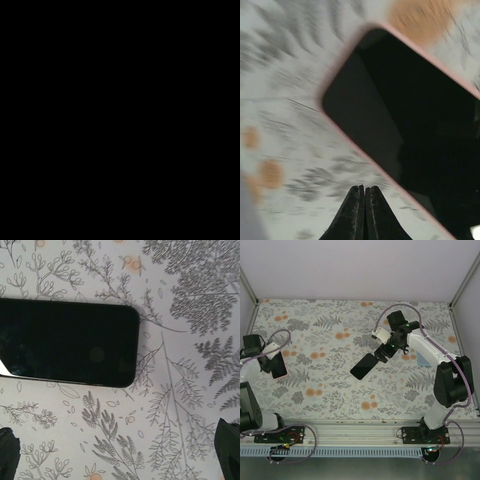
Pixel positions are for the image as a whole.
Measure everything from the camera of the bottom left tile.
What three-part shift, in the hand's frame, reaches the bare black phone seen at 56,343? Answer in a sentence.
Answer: The move that takes the tool tip to the bare black phone seen at 56,343, in its own frame, is 5.8 centimetres left, 0.5 centimetres up and 10.4 centimetres forward.
